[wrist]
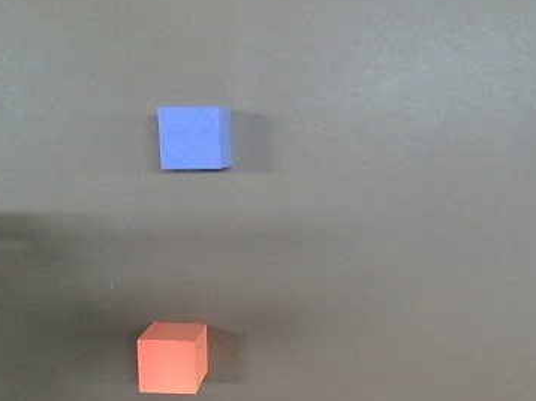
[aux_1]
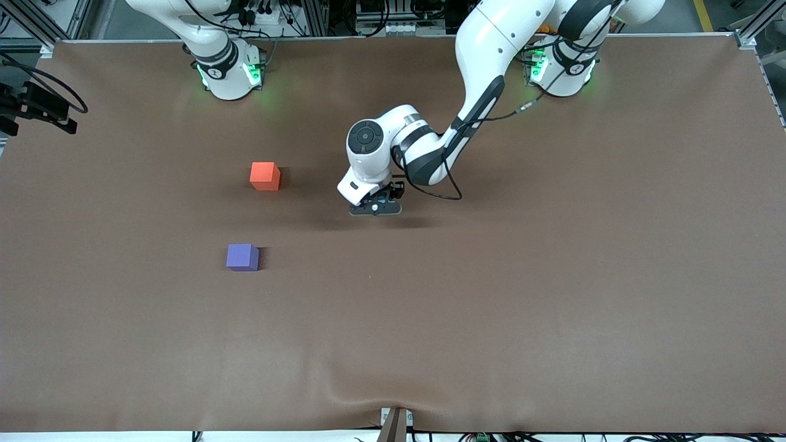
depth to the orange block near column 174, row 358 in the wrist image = 61.1 cm
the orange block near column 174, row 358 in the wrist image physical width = 7.9 cm
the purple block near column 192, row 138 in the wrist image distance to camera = 56.5 cm
